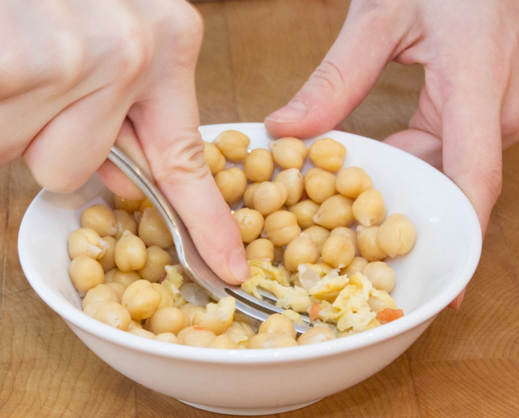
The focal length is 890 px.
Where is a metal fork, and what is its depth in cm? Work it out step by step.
Position in the image: (192, 252)
Edge pixels: (109, 154), (298, 332)
Size in the image = √((298 − 109)² + (332 − 154)²) = 260 px
Real size ≈ 8.8 cm
Depth = focal length × real size / size in the image = 890 × 8.8 / 260 = 30.1 cm
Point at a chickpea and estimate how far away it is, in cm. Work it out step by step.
Position in the image: (271, 341)
Edge pixels: (247, 342), (296, 341)
Size in the image = √((296 − 247)² + (342 − 341)²) = 49 px
Real size ≈ 1.5 cm
Depth = focal length × real size / size in the image = 890 × 1.5 / 49 = 27.2 cm
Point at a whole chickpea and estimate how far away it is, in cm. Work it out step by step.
Position in the image: (280, 227)
Edge pixels: (261, 234), (297, 222)
Size in the image = √((297 − 261)² + (234 − 222)²) = 38 px
Real size ≈ 1.4 cm
Depth = focal length × real size / size in the image = 890 × 1.4 / 38 = 32.8 cm
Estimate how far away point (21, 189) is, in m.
0.377
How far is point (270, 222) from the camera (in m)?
0.336
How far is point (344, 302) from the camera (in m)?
0.297
